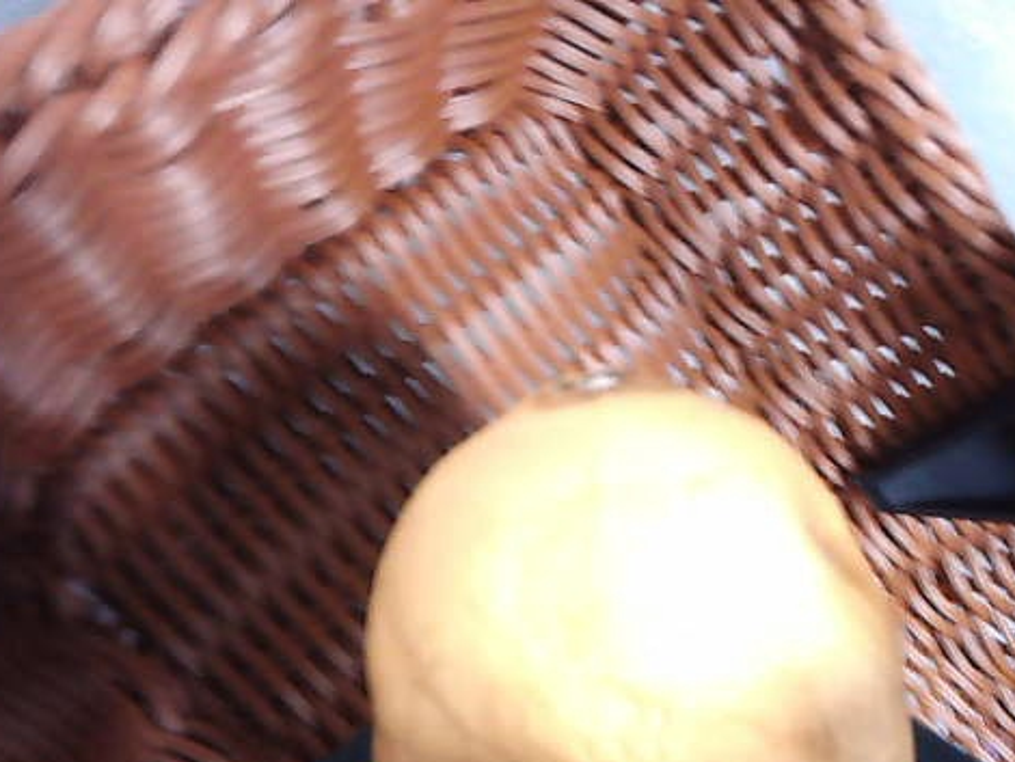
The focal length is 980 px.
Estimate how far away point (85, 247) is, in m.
0.19
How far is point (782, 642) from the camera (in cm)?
9.2
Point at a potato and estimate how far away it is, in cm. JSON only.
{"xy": [638, 715], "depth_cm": 8.8}
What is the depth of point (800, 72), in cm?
23.4
